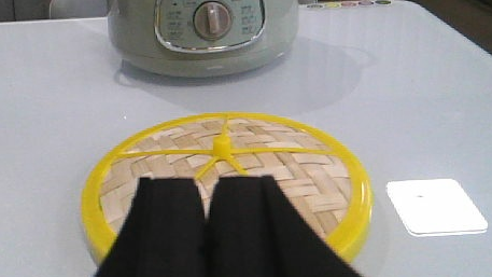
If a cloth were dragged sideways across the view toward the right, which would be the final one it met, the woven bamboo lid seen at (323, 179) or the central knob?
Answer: The woven bamboo lid.
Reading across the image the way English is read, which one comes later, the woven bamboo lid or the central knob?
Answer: The woven bamboo lid.
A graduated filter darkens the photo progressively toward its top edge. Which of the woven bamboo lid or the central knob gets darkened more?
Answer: The central knob.
